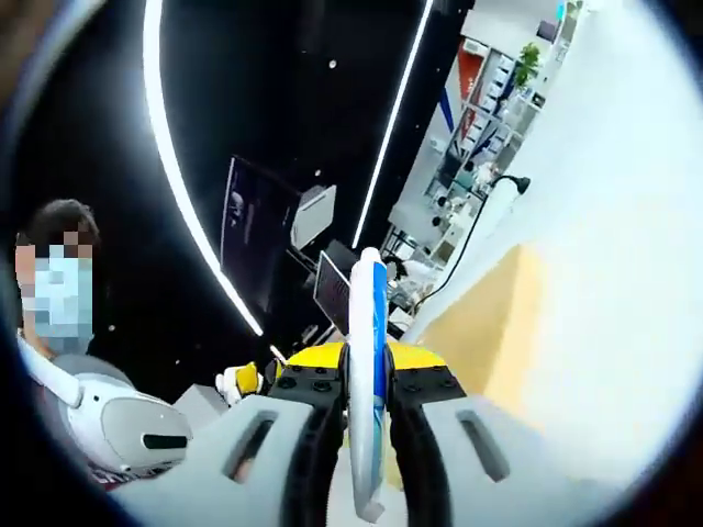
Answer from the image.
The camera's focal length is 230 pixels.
[request] Could you figure out which of pixel (179,275) and pixel (356,334) is farther away?
A. pixel (356,334)
B. pixel (179,275)
[reply] B
[request] Compute the depth of pixel (525,211) in camera coordinates.
A. 13 inches
B. 20 inches
[reply] A
[request] Which is the more faraway one, pixel (392,391) or pixel (365,296)?
A. pixel (392,391)
B. pixel (365,296)
[reply] B
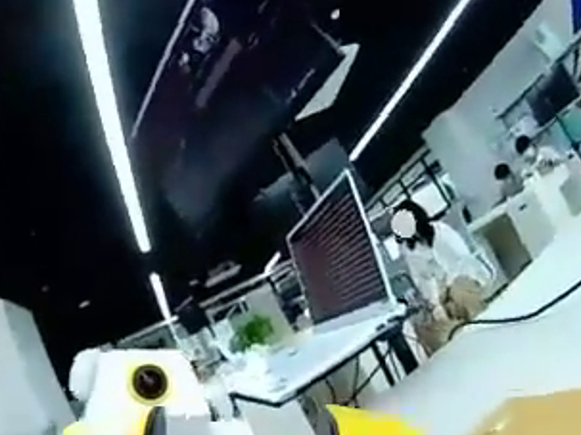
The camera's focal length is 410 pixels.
[request] Could you figure out which of pixel (31,106) and pixel (192,144) is farther away?
A. pixel (192,144)
B. pixel (31,106)
[reply] B
[request] Compute the depth of pixel (348,340) in camera coordinates.
A. 45 inches
B. 26 inches
[reply] B
[request] Which is the more faraway one, pixel (98,16) or pixel (22,376)?
A. pixel (98,16)
B. pixel (22,376)
[reply] B
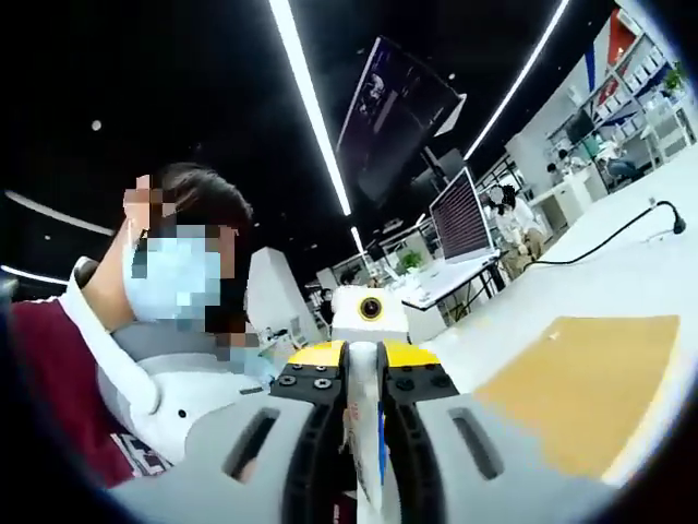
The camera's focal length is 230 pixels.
[request] Could you figure out which of pixel (527,388) and pixel (332,369) is farther away?
A. pixel (527,388)
B. pixel (332,369)
[reply] A
[request] Compute the depth of pixel (474,71) in camera coordinates.
A. 94 inches
B. 45 inches
[reply] A
[request] Which is the more faraway one, pixel (276,157) or pixel (346,142)?
A. pixel (276,157)
B. pixel (346,142)
[reply] A
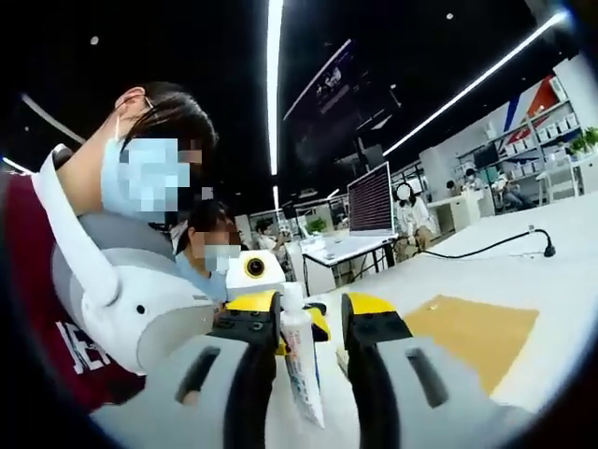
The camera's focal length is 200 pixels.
[request] Could you figure out which of pixel (342,72) and pixel (380,310) is farther away?
A. pixel (380,310)
B. pixel (342,72)
[reply] B
[request] Compute the depth of pixel (381,216) in camera coordinates.
A. 40 inches
B. 26 inches
[reply] B
[request] Which is the more faraway one, pixel (350,57) or pixel (272,108)?
A. pixel (272,108)
B. pixel (350,57)
[reply] A
